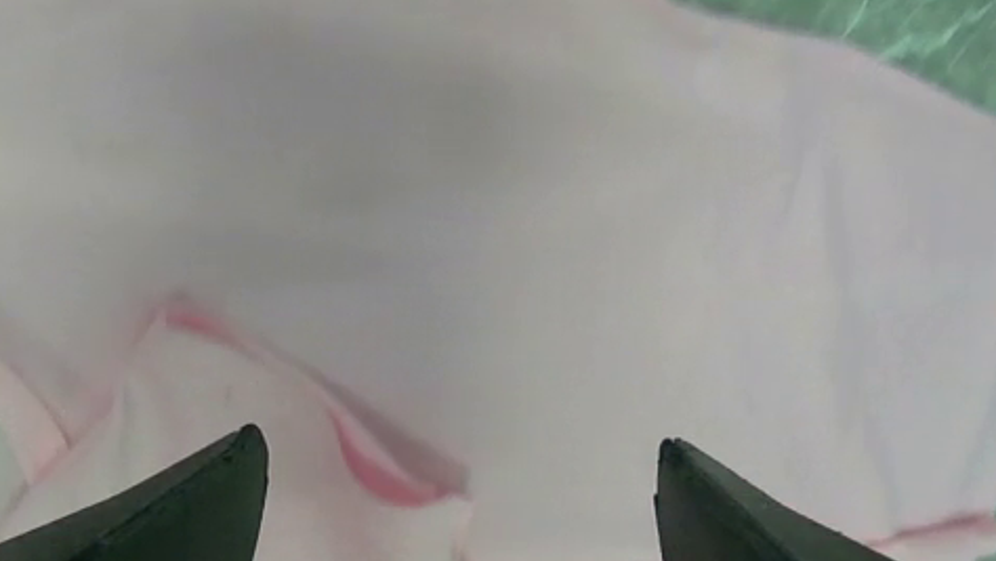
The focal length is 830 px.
(1) the depth at the fabric seen at (528, 219) (metres)?
Solution: 0.279
(2) The fabric seen at (528, 219): left or right of the hand?
Solution: right
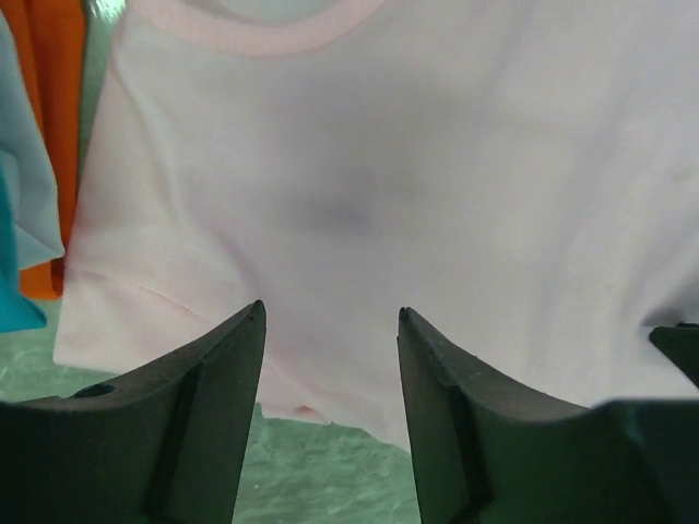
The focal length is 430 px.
(3) the depth at the orange t-shirt seen at (57, 21) (metres)?
Solution: 0.168
(4) The teal cloth seen at (20, 316): left or right of the hand?
Solution: left
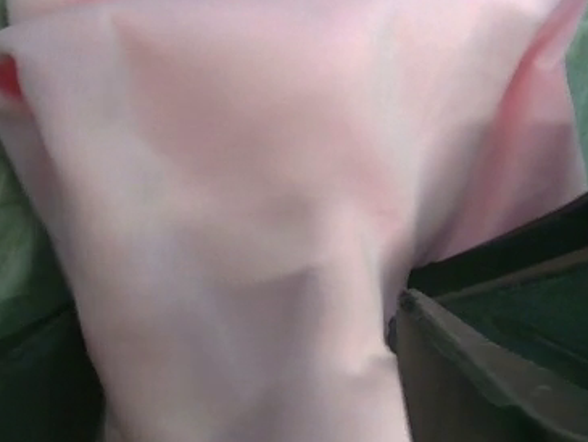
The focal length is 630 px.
(5) the depth at the pink cloth seen at (242, 141) (metres)?
Solution: 0.144
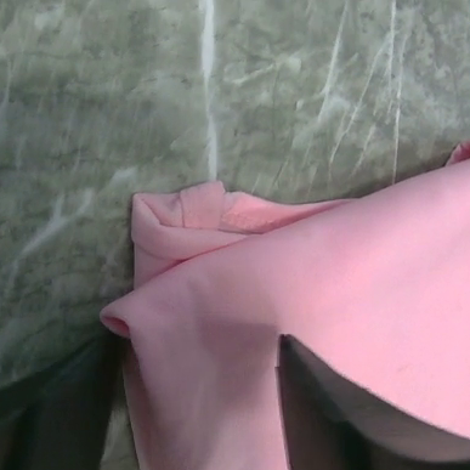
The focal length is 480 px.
(6) the depth at the pink cloth seen at (406, 283) (metres)?
Solution: 0.190
